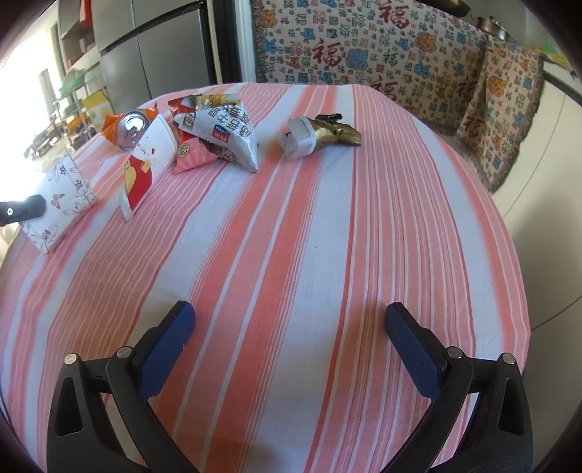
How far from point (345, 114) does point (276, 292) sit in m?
0.241

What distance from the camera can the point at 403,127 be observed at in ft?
0.740

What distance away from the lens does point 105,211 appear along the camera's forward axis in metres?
0.159

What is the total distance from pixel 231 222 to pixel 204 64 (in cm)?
101.9

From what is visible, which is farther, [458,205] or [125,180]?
[458,205]

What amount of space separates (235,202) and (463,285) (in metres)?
0.168

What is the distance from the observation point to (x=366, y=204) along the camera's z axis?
0.154 m

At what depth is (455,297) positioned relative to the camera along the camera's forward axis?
4.21 inches

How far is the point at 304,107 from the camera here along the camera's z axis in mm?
265

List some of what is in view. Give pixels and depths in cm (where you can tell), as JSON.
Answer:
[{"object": "crushed orange can", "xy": [127, 127], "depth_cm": 19.5}, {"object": "white band", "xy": [313, 134]}, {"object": "round table", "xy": [327, 255], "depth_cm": 13.1}, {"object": "silver snack bag", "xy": [222, 135], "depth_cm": 16.0}]

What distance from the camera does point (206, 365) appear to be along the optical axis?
0.093m

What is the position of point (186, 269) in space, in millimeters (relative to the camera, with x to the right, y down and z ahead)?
(-62, 17, 125)

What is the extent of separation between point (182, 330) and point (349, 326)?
0.270 feet

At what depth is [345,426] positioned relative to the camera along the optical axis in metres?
0.075

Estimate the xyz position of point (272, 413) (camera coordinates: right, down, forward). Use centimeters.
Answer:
(-0.7, 7.9, 8.0)

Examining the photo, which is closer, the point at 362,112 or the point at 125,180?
the point at 125,180

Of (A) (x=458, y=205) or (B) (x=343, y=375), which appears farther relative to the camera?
(A) (x=458, y=205)

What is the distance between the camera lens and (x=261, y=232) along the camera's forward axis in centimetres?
14.1
